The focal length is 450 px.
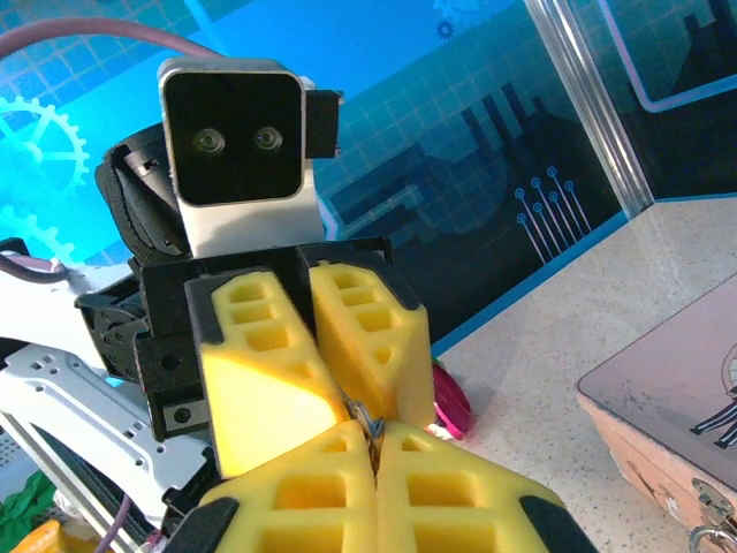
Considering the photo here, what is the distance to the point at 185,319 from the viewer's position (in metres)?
0.15

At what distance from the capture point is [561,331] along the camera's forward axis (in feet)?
1.88

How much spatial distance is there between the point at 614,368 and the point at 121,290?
0.35 metres

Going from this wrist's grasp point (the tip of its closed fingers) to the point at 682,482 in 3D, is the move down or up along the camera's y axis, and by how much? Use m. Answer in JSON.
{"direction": "down", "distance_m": 0.077}

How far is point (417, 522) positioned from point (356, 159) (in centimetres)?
69.9

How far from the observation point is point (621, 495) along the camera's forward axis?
0.33 m

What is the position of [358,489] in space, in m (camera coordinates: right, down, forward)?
(-0.002, 0.030, 0.066)

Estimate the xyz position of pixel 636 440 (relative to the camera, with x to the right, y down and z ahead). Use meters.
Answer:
(0.161, 0.097, 0.270)

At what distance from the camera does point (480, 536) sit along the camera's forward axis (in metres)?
0.06

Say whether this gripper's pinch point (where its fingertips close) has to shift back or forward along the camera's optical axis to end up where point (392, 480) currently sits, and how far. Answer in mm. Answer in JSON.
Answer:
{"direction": "back", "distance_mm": 25}

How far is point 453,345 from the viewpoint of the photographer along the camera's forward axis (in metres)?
0.74

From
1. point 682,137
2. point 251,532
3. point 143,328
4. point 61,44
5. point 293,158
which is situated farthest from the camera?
point 682,137

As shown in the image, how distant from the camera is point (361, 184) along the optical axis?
725 millimetres

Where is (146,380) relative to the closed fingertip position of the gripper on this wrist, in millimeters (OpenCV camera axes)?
(-76, -1, 57)

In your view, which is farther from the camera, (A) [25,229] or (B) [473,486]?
(A) [25,229]

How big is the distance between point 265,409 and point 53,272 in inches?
12.38

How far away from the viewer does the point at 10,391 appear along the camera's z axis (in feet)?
1.24

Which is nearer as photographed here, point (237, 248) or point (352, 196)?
point (237, 248)

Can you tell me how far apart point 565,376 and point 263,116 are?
0.45m

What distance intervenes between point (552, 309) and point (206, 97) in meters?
0.59

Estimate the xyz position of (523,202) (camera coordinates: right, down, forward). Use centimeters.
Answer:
(26.9, -13.9, 79.0)

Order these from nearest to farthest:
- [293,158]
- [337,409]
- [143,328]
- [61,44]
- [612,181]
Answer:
[337,409], [293,158], [143,328], [61,44], [612,181]

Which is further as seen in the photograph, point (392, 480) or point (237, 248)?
point (237, 248)

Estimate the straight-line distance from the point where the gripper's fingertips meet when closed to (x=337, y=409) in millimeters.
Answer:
11

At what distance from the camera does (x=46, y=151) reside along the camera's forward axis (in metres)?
0.62

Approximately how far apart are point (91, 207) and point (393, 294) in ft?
2.15

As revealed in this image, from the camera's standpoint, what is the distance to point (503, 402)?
507 mm
